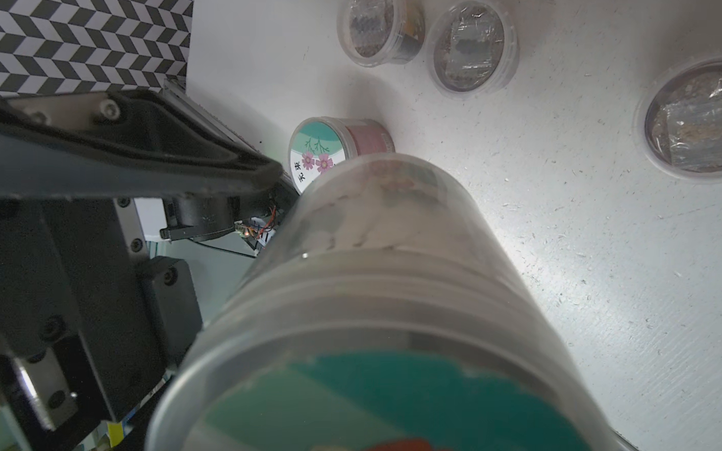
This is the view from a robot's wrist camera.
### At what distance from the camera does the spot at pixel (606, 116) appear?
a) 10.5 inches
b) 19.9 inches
a

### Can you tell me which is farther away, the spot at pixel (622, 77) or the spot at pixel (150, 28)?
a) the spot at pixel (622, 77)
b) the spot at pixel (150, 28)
b

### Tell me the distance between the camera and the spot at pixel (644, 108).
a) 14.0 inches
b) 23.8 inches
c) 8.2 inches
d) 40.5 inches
c

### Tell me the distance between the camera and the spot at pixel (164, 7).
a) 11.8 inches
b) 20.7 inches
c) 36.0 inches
b

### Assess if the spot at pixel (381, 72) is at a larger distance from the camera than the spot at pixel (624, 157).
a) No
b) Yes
b

